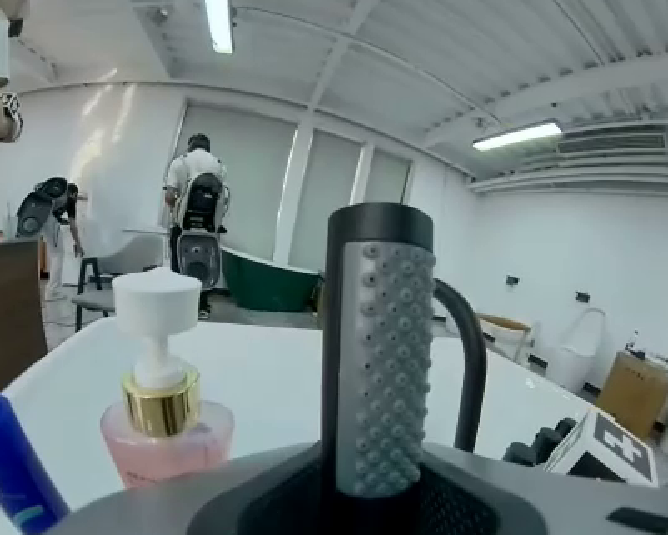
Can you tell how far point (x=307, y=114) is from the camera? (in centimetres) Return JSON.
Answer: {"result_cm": 348.6}
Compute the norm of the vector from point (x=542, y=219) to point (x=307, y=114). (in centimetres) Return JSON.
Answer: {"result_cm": 375.5}
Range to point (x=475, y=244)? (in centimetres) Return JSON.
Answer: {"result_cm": 428.1}
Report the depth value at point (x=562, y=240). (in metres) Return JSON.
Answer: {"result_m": 2.770}
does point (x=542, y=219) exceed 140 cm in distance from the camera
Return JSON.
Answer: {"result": true}
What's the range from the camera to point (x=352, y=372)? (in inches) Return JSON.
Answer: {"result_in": 2.6}
